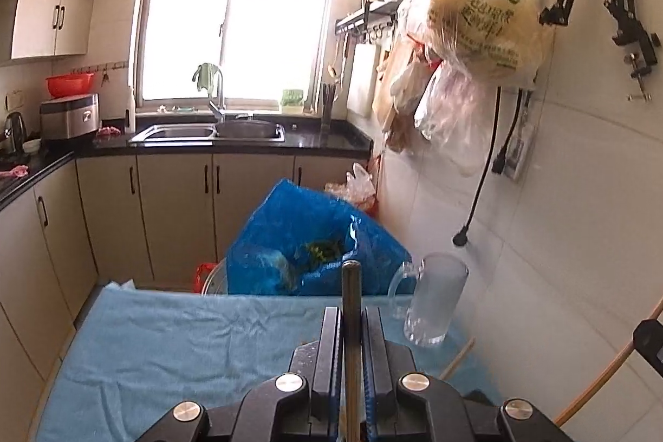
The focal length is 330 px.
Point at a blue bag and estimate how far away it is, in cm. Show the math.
Pixel: (299, 226)
Opposite edges: (238, 237), (394, 239)
Size in pixels = √((394 - 238)² + (239 - 237)²) = 156 px
Real size ≈ 40.2 cm
Distance from the camera = focal length · real size / size in pixels = 330 · 40.2 / 156 = 85.0 cm
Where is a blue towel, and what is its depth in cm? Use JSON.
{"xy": [143, 353], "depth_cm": 42.7}
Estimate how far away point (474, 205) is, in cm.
72.3
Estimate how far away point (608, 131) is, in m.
0.385
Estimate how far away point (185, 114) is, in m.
1.671
